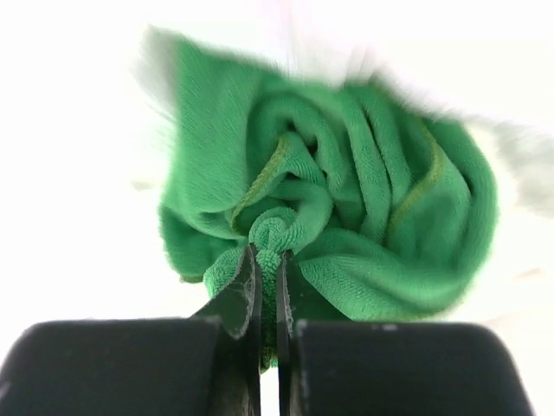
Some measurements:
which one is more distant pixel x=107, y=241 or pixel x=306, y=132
Pixel x=107, y=241.

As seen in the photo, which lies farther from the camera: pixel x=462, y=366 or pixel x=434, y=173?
Pixel x=434, y=173.

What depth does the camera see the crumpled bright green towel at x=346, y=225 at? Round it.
0.17 m.

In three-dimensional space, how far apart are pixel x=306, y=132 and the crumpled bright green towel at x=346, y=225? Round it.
0.05 m.

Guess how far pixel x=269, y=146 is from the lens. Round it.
0.17 m.

